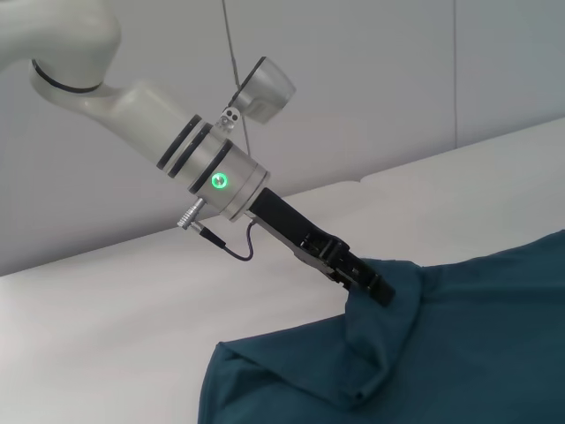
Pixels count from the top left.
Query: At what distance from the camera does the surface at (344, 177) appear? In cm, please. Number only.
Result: 89.9
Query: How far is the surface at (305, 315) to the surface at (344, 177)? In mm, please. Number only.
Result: 399
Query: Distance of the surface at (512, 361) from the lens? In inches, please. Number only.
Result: 17.2
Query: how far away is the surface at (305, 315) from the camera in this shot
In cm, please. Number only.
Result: 54.3
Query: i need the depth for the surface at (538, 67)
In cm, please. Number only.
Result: 93.1
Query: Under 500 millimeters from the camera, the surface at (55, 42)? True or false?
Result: True
